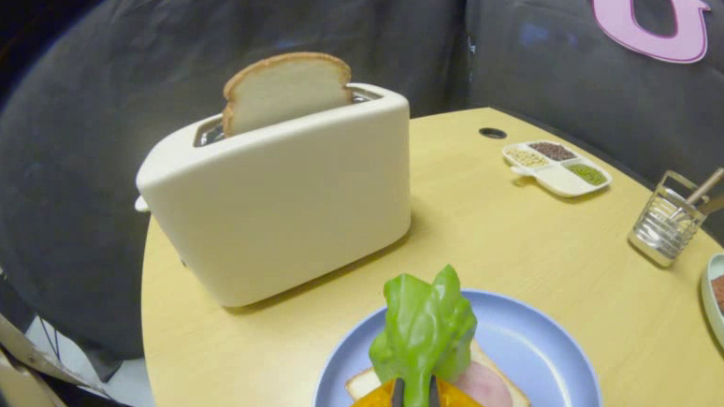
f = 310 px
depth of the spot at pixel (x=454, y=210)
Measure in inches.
14.1 in

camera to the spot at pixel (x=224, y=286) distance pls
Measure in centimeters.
23.2 cm

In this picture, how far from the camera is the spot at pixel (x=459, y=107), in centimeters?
78.8 cm

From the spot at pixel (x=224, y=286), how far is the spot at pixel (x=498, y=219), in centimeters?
30.2 cm

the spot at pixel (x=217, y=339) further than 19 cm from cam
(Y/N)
Y

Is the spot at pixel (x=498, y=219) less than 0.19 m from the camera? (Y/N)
N

